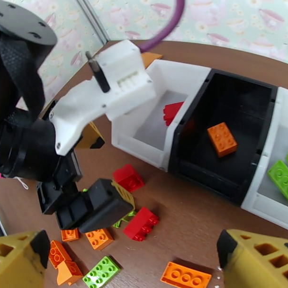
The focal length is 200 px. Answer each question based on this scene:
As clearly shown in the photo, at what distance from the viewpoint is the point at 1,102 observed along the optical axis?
0.089 metres

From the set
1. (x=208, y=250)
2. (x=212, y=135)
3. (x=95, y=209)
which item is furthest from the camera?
(x=212, y=135)

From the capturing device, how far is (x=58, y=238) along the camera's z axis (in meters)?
0.323

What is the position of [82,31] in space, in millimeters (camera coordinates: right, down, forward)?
(-233, -431, 640)

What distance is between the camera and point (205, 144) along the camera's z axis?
0.321 m

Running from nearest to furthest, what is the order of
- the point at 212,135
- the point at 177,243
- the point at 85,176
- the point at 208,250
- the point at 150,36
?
the point at 208,250 < the point at 177,243 < the point at 212,135 < the point at 85,176 < the point at 150,36

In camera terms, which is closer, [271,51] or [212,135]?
[212,135]

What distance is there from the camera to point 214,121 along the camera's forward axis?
336mm

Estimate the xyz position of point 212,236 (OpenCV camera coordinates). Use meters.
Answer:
(0.097, 0.129, 0.245)

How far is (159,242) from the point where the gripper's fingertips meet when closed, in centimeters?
20.2

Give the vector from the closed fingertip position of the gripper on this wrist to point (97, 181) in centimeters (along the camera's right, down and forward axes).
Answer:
(-3.9, -1.8, 7.4)

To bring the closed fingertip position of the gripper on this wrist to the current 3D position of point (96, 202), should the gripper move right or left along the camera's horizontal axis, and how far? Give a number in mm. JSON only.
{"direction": "left", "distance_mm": 39}

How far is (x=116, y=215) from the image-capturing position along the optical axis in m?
0.174

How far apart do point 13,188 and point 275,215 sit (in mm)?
578

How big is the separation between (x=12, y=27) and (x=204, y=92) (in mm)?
270

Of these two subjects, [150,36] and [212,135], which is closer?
[212,135]

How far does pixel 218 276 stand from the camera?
0.208 m

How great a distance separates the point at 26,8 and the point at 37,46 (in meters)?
0.634

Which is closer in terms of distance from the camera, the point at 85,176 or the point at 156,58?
the point at 85,176

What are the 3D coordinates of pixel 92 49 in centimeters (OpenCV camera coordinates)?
(-20.4, -37.7, 71.2)

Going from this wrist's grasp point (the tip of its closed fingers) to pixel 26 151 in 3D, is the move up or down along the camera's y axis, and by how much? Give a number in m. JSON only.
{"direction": "up", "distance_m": 0.044}

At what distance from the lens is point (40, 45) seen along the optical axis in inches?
3.12

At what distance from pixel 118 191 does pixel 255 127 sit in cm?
26.2

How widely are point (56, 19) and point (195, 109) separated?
23.89 inches

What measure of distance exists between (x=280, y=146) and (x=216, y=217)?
158 mm

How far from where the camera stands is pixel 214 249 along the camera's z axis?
0.764ft

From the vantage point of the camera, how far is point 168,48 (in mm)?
515
